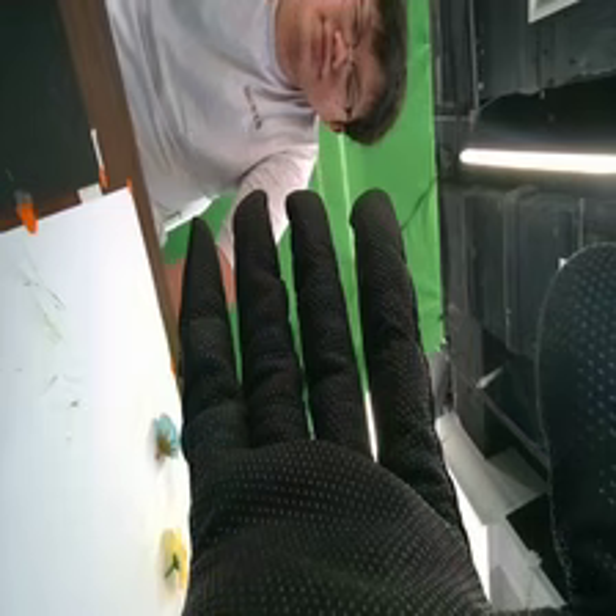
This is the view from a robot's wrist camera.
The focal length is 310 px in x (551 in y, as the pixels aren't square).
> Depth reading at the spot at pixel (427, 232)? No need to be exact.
The spot at pixel (427, 232) appears at a camera distance of 1496 millimetres.
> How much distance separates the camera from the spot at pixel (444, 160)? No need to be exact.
The depth of the spot at pixel (444, 160) is 2595 millimetres.
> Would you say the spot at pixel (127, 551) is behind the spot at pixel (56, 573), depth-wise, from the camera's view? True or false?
true
